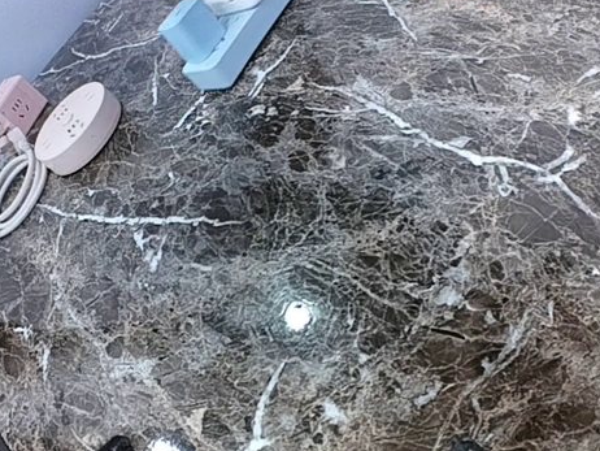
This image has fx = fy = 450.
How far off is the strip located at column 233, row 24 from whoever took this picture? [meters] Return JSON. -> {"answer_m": 0.357}
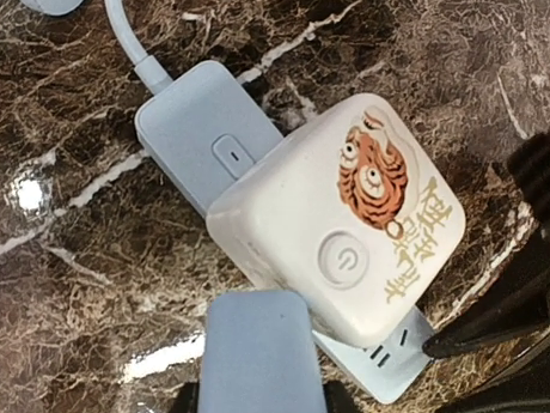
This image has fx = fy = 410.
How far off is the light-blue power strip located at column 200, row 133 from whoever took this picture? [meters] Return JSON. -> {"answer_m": 0.154}
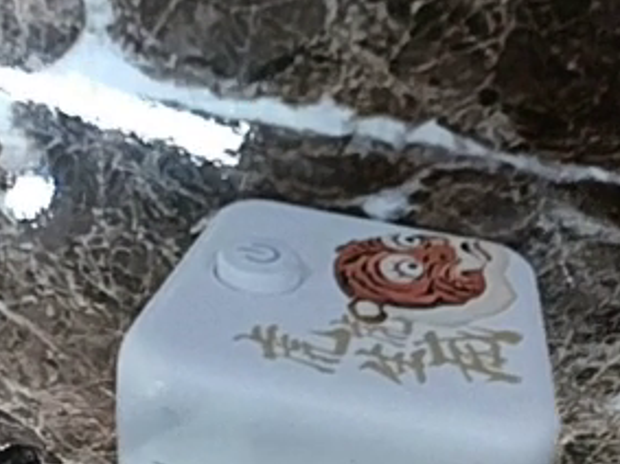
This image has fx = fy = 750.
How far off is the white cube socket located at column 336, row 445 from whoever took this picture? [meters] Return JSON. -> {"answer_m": 0.088}
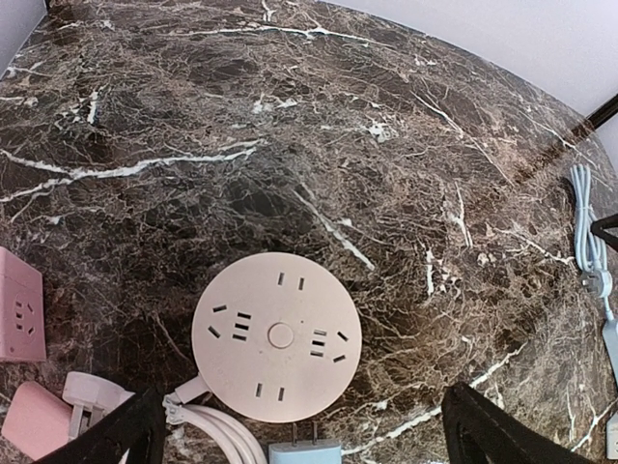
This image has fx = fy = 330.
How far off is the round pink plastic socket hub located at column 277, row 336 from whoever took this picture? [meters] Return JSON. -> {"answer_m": 0.180}
